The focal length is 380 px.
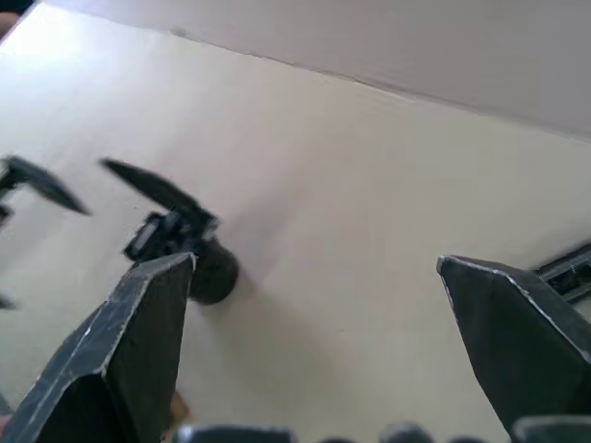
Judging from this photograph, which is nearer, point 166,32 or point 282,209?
point 282,209

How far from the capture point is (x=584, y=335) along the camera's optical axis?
2.42 inches

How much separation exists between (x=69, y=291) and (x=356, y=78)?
0.325m

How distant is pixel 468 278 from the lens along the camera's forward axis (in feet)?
0.298

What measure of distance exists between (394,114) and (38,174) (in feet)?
0.912

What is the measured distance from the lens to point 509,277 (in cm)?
7.6

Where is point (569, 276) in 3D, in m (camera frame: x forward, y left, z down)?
(0.210, -0.153, 0.031)

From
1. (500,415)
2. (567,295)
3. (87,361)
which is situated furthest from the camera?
(567,295)

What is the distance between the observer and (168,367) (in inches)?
3.15

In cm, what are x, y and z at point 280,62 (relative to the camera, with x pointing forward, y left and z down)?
(38.2, 1.5, -16.0)

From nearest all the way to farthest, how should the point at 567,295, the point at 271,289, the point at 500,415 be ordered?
the point at 500,415, the point at 567,295, the point at 271,289

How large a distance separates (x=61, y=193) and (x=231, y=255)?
0.429 ft

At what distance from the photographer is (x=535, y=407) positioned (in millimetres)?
68

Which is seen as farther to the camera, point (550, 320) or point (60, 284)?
point (60, 284)

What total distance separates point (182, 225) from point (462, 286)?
0.198 m

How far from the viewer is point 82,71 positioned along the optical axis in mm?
486

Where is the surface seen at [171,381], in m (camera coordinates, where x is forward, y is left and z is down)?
(0.081, 0.027, 0.035)

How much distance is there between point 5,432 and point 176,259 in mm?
48

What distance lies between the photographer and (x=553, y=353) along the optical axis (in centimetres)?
6.4

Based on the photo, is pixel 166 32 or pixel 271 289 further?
pixel 166 32

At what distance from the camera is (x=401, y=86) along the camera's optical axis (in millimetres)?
323

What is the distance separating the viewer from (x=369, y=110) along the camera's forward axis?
32.4 centimetres
